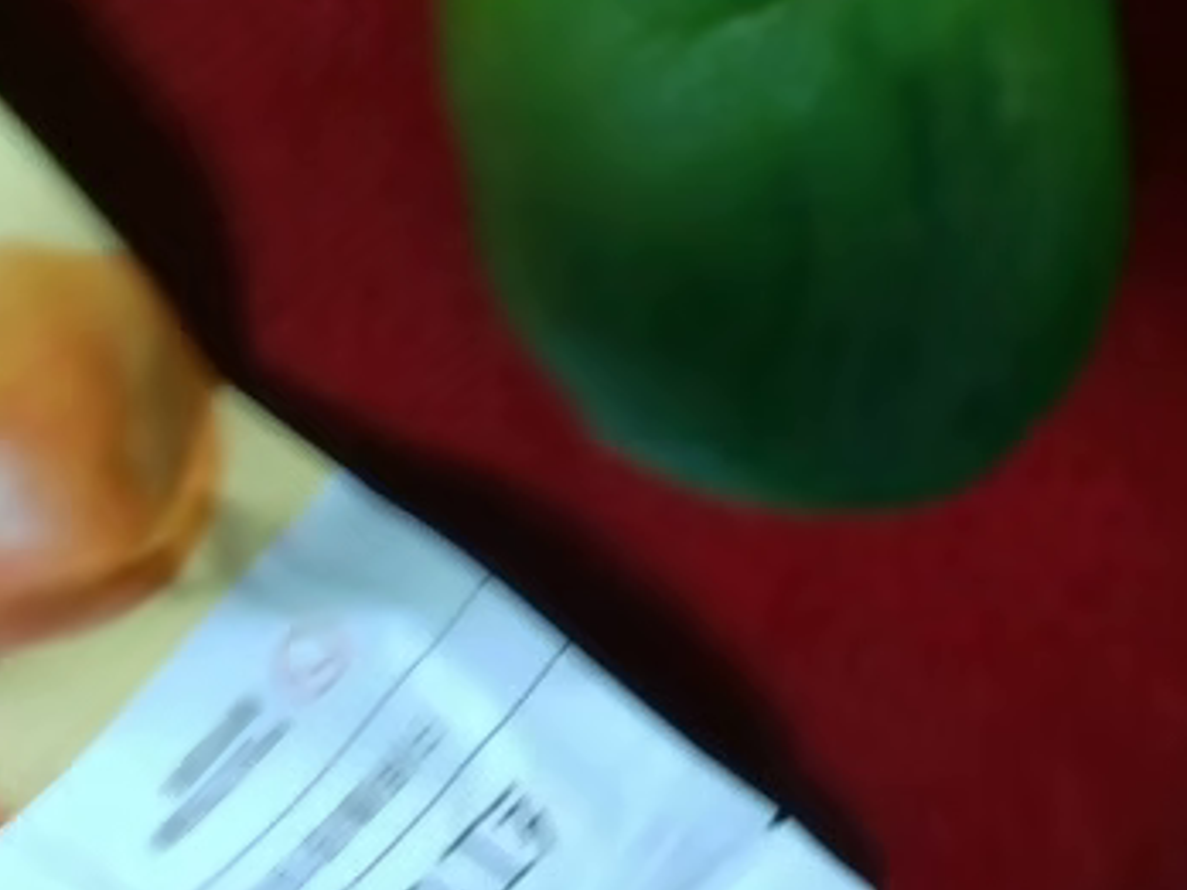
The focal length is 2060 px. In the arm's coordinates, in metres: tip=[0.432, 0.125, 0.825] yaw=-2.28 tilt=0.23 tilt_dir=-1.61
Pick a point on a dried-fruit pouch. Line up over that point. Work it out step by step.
Dried-fruit pouch: pixel (284, 745)
Where the gripper would land: (681, 393)
Error right in the image ~ -0.035 m
Error up in the image ~ -0.046 m
Image right, in the arm's axes = (cos(yaw), sin(yaw)) = (cos(-2.28), sin(-2.28)) = (-0.651, -0.759)
Image up, in the arm's axes = (-sin(yaw), cos(yaw)) = (0.759, -0.651)
Move = error right * image right + error up * image up = -0.035 * (-0.651, -0.759) + (-0.046) * (0.759, -0.651) = (-0.012, 0.057) m
New position = tip + move = (0.432, 0.125) + (-0.012, 0.057) = (0.420, 0.182) m
Length of the move = sqrt((-0.012)**2 + 0.057**2) = 0.058 m
Already lined up (within 0.02 m)? 0.058 >= 0.02, so no
